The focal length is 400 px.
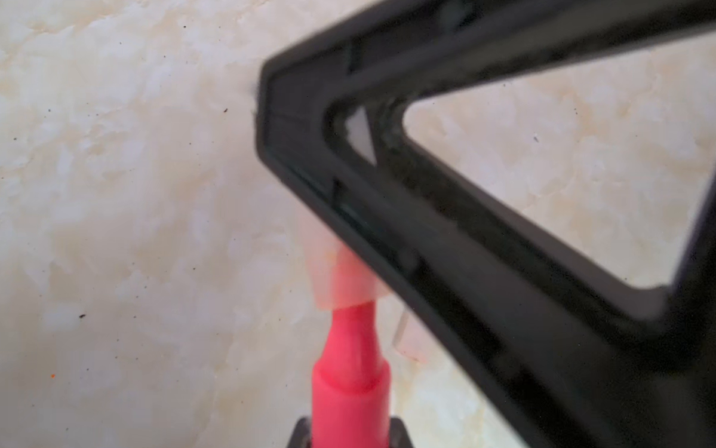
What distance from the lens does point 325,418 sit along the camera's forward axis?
0.233 feet

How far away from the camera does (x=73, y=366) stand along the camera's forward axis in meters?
0.19

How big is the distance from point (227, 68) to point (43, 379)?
18.4 cm

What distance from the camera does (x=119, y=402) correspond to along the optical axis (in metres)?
0.19

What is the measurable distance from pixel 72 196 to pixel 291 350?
142 millimetres

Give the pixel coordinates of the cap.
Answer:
(340, 282)

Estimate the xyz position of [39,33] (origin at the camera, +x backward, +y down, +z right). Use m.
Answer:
(-0.240, -0.111, -0.198)

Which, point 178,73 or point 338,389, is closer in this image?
point 338,389

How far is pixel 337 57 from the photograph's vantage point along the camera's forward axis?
5.2 centimetres

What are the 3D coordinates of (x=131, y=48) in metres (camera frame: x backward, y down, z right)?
(-0.245, -0.103, -0.142)

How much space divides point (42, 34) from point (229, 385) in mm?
230

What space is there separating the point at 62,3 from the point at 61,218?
139 millimetres

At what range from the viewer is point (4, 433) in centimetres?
17.8

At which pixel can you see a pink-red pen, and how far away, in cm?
(350, 407), 7.0 cm

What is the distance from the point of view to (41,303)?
0.642 feet

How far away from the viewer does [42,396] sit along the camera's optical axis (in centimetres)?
18.4

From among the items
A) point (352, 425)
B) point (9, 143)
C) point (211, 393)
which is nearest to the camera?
point (352, 425)

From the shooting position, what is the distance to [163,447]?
0.18m

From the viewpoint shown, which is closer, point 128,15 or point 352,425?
point 352,425
